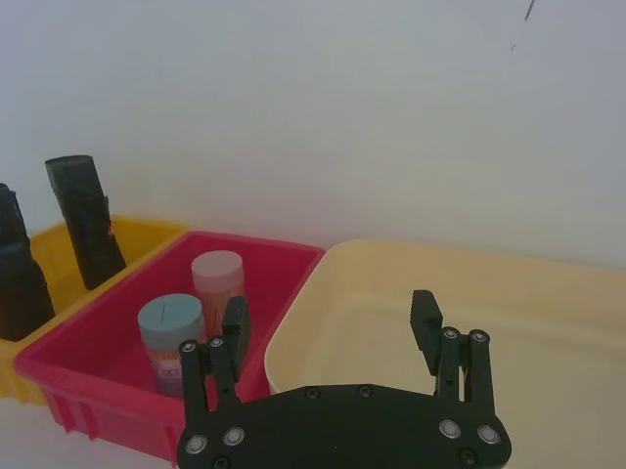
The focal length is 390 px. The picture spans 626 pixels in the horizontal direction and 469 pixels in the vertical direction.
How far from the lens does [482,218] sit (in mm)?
417

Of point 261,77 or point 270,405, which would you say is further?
point 261,77

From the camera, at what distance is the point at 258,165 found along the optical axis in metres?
0.47

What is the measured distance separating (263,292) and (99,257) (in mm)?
200

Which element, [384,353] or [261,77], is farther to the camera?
[261,77]

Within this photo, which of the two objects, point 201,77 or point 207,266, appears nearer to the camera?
point 207,266

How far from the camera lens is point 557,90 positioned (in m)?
0.34

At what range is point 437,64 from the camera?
362mm

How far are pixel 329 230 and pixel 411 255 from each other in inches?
4.21

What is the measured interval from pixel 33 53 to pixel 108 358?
411 mm

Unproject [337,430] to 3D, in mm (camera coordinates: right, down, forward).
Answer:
(6, 53, 104)

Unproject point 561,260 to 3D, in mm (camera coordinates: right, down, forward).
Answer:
(267, 28, 411)

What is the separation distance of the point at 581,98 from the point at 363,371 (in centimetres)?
31.9

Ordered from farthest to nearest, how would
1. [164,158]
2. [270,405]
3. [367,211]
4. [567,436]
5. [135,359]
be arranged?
[164,158]
[367,211]
[135,359]
[567,436]
[270,405]

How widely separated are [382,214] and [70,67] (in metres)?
0.44

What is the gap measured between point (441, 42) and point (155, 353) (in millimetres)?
367

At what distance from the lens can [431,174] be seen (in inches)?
16.30

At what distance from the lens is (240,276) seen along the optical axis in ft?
1.24

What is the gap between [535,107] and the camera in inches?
13.98

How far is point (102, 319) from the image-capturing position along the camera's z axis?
0.35 metres

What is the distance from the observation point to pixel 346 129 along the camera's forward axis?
16.51 inches

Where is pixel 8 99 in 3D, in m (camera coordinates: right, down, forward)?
(-0.432, -0.191, 0.537)

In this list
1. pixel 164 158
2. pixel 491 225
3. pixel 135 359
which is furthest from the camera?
pixel 164 158
